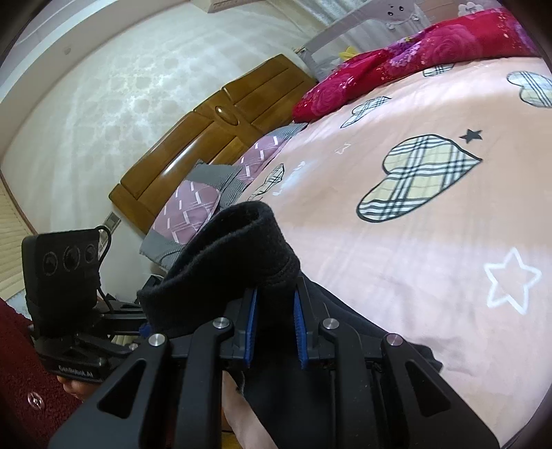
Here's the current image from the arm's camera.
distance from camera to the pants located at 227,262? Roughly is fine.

9 centimeters

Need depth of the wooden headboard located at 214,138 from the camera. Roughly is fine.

123 centimeters

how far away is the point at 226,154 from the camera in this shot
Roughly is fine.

126 centimeters

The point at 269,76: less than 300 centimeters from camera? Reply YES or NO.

YES

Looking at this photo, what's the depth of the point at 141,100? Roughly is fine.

105 centimeters

